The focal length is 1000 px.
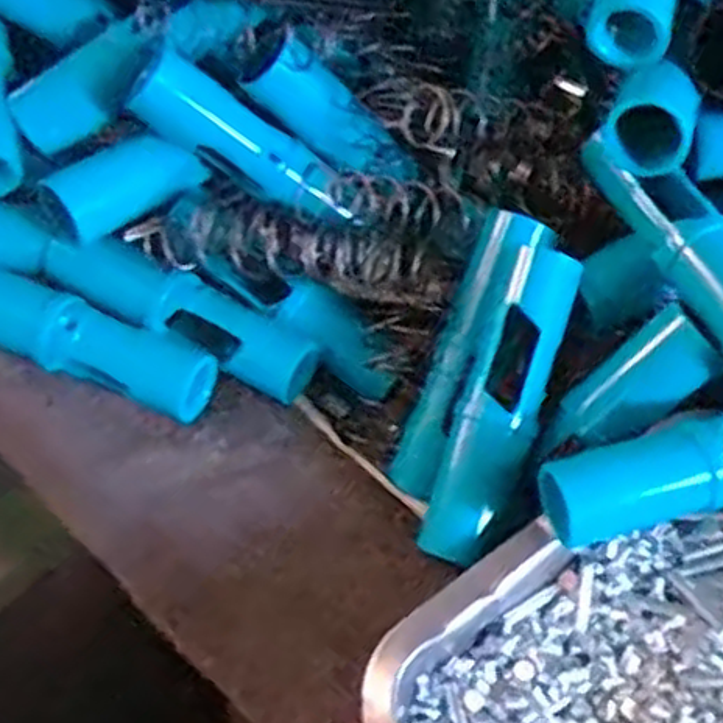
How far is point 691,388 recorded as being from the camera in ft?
1.152

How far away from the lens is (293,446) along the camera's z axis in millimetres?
403

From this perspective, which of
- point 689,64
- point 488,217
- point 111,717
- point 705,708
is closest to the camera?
point 705,708

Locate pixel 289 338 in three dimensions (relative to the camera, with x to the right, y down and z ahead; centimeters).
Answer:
(-2.9, -0.9, 41.2)

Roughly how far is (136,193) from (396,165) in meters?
0.105

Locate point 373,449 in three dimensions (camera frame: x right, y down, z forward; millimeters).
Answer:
(5, 37, 419)

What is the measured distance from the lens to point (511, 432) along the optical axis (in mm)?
362

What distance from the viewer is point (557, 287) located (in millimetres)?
368

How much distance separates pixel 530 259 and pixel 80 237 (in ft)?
0.590

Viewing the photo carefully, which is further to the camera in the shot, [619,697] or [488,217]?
[488,217]

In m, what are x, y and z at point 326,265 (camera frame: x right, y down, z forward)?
(-0.014, -0.038, 0.403)

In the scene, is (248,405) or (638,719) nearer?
(638,719)

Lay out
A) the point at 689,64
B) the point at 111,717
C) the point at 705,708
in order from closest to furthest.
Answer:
the point at 705,708
the point at 689,64
the point at 111,717

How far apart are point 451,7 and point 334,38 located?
0.051 metres

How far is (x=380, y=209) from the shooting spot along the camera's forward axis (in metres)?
0.401

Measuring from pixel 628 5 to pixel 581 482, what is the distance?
0.169m

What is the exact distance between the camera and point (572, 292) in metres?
0.370

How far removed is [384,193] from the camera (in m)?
0.401

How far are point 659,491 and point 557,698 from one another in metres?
0.082

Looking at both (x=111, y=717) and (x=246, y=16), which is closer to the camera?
(x=246, y=16)

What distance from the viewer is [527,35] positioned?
1.366 feet

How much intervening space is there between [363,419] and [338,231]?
0.079 meters

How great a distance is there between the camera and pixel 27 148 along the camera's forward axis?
0.422m
